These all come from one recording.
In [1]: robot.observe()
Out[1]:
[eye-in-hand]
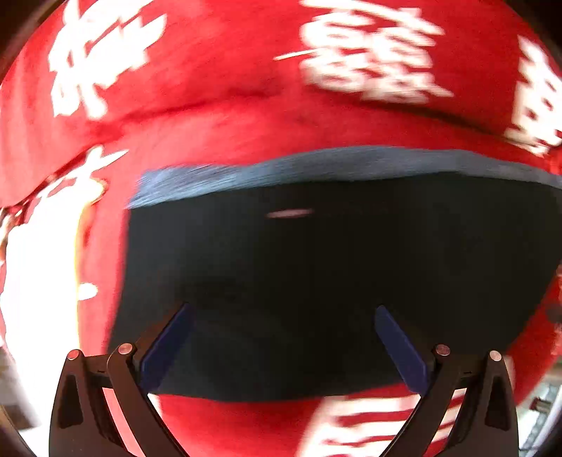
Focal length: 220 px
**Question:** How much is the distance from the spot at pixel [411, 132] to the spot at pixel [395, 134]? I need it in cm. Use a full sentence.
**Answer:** The segment joining the spot at pixel [411, 132] and the spot at pixel [395, 134] has a length of 2.7cm.

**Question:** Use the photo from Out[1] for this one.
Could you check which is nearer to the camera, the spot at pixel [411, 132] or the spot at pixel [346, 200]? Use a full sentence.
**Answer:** Depth-wise, of the spot at pixel [411, 132] and the spot at pixel [346, 200], the nearer is the spot at pixel [346, 200].

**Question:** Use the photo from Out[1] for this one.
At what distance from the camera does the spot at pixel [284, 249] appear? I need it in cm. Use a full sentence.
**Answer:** The camera sees the spot at pixel [284, 249] at a depth of 14.5cm.

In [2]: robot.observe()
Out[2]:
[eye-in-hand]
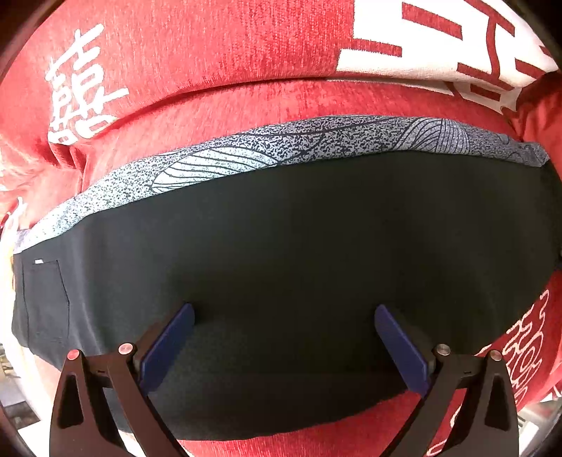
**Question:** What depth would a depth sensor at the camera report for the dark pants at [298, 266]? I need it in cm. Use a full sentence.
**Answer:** The image puts the dark pants at [298, 266] at a depth of 11.1cm.

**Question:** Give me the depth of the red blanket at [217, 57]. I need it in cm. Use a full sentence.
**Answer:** The distance from the camera to the red blanket at [217, 57] is 9.5cm.

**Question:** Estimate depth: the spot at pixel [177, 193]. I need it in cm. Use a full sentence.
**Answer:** The image puts the spot at pixel [177, 193] at a depth of 12.4cm.

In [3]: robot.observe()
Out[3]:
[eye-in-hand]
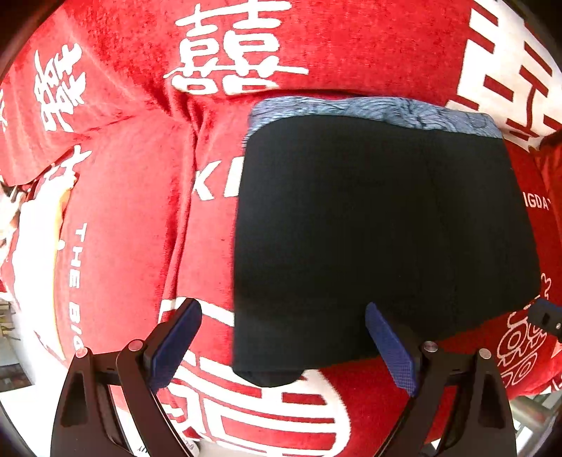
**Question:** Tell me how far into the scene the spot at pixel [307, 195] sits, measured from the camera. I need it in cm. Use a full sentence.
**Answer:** The distance from the camera to the spot at pixel [307, 195] is 12.5cm.

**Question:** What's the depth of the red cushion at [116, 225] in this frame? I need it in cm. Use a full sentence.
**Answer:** The red cushion at [116, 225] has a depth from the camera of 22.0cm.

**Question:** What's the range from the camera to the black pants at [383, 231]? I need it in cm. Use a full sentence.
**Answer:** The distance from the camera to the black pants at [383, 231] is 12.0cm.

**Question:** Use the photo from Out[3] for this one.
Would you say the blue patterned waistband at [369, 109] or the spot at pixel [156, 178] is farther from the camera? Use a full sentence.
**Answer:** Given the blue patterned waistband at [369, 109] and the spot at pixel [156, 178], the farther one from the lens is the spot at pixel [156, 178].

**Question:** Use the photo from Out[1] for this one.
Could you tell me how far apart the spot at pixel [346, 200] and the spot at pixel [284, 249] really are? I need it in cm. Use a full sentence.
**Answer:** A straight line from the spot at pixel [346, 200] to the spot at pixel [284, 249] would be 5.8cm long.

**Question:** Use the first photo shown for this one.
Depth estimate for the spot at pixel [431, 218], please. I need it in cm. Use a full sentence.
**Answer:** The camera sees the spot at pixel [431, 218] at a depth of 14.6cm.

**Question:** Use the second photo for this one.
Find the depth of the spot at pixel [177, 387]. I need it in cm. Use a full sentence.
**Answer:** The depth of the spot at pixel [177, 387] is 9.6cm.

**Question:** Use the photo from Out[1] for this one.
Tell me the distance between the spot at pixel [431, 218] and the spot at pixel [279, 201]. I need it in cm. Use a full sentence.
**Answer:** The segment joining the spot at pixel [431, 218] and the spot at pixel [279, 201] has a length of 12.4cm.

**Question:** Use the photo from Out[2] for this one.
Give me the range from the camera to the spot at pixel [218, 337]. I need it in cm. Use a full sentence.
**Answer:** The spot at pixel [218, 337] appears at a camera distance of 10.5cm.

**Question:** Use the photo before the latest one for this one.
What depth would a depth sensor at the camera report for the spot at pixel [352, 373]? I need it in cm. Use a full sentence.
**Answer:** From where the picture was taken, the spot at pixel [352, 373] is about 9.7cm away.

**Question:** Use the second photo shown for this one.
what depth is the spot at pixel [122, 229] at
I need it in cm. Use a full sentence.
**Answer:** The range from the camera to the spot at pixel [122, 229] is 12.1cm.

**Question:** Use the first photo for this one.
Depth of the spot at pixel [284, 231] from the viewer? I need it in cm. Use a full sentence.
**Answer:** The camera depth at the spot at pixel [284, 231] is 14.8cm.

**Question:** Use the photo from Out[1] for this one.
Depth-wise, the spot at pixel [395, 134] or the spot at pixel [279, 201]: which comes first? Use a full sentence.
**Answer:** The spot at pixel [395, 134] and the spot at pixel [279, 201] differ in depth, and the closer of them is the spot at pixel [279, 201].

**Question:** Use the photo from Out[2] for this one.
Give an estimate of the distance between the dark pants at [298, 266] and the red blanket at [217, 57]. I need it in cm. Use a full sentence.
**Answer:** A straight line from the dark pants at [298, 266] to the red blanket at [217, 57] would be 13.8cm long.

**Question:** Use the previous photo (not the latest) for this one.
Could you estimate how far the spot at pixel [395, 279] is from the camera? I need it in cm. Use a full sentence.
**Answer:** Looking through the camera, the spot at pixel [395, 279] is about 10.7cm away.

